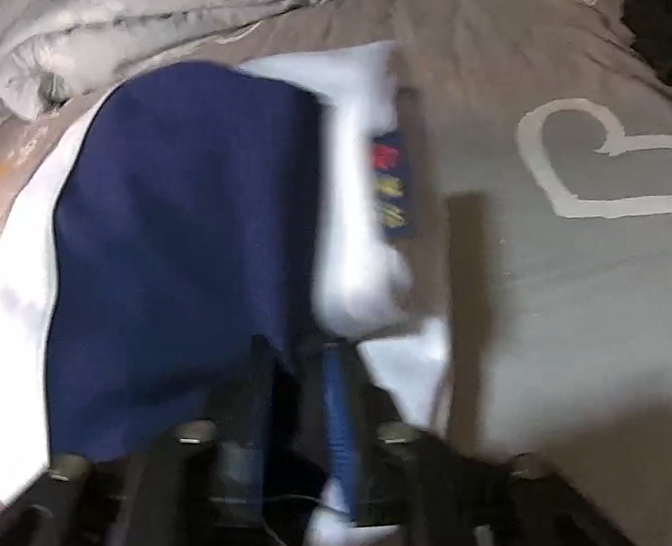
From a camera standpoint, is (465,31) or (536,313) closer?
(536,313)

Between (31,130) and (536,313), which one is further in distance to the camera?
(31,130)

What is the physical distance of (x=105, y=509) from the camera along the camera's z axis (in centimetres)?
6.6

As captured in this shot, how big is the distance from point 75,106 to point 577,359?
0.724 metres

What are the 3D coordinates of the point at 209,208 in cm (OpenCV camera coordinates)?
(-4.0, -2.0, 13.2)

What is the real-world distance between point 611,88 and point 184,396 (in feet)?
1.034

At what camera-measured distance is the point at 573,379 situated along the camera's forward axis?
142 millimetres

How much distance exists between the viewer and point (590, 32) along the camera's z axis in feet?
0.973

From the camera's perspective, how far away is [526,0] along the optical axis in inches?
14.61

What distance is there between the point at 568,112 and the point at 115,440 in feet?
0.971

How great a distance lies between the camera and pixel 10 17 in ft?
1.774

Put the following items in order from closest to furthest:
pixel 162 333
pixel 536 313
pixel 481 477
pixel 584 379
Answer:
pixel 481 477 → pixel 162 333 → pixel 584 379 → pixel 536 313

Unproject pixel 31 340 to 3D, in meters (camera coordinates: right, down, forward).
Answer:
(-0.102, 0.025, 0.117)

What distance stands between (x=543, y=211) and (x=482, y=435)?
11.5cm

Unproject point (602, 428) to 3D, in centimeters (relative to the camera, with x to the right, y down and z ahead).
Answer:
(9.7, 5.7, 12.6)

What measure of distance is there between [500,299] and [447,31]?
0.316 meters

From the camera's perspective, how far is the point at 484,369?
0.157m

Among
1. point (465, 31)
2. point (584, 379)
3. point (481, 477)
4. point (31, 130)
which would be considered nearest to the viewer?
point (481, 477)

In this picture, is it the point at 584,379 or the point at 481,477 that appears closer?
the point at 481,477

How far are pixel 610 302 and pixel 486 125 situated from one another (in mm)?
146

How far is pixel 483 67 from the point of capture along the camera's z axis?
11.99 inches

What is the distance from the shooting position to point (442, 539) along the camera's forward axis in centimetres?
5.6

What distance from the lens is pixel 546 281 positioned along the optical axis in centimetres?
17.2
